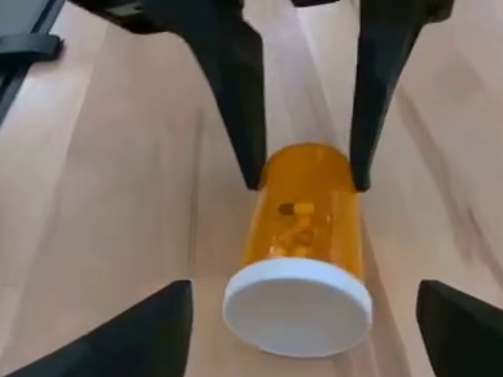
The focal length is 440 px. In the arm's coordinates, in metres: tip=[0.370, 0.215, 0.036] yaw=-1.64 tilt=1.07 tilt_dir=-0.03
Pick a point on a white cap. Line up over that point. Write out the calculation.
White cap: pixel (297, 301)
Going straight down, the gripper lands at: (305, 372)
Offset right in the picture ≈ -0.002 m
Offset up in the picture ≈ 0.009 m
Picture right, in the arm's axes = (cos(yaw), sin(yaw)) = (cos(-1.64), sin(-1.64)) = (-0.069, -0.998)
Picture up, in the arm's axes = (-sin(yaw), cos(yaw)) = (0.998, -0.069)
Move = offset right × picture right + offset up × picture up = -0.002 × (-0.069, -0.998) + 0.009 × (0.998, -0.069) = (0.009, 0.001) m
Goal = tip + move = (0.370, 0.215) + (0.009, 0.001) = (0.379, 0.216) m
Distance to move = √(0.009² + 0.001²) = 0.009 m
Lined up before the move (within 0.02 m)? 0.009 < 0.02, so yes
